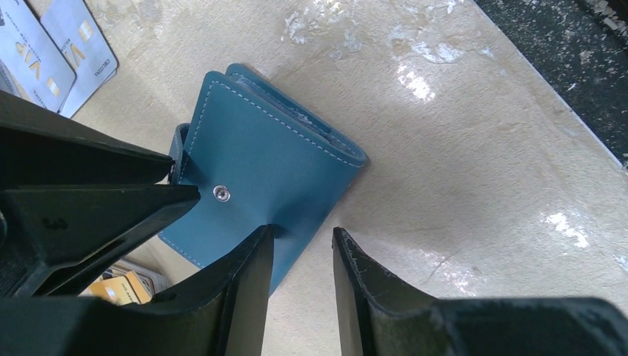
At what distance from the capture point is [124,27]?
6.89 inches

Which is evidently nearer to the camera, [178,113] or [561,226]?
[561,226]

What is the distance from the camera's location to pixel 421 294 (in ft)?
0.241

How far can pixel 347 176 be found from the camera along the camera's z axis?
0.133 metres

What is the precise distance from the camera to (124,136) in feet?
0.668

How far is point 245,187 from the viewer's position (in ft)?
0.480

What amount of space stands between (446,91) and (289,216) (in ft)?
0.276

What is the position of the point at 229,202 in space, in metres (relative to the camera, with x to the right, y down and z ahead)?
(-0.043, 0.011, 0.153)

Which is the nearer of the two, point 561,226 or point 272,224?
point 561,226

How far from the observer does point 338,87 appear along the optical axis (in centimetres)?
13.7

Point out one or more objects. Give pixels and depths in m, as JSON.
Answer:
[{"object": "stud", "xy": [221, 193], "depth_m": 0.152}, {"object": "orange-gold card", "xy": [122, 288], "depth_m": 0.225}]

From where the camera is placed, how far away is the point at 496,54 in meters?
0.110

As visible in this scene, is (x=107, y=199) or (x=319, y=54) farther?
(x=319, y=54)

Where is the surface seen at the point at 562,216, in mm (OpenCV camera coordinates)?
(91, 13, 117)

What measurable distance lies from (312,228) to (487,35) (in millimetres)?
102

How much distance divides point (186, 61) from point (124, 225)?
0.097 meters

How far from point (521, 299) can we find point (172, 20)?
0.185 metres

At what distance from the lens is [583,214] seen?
11.4 cm
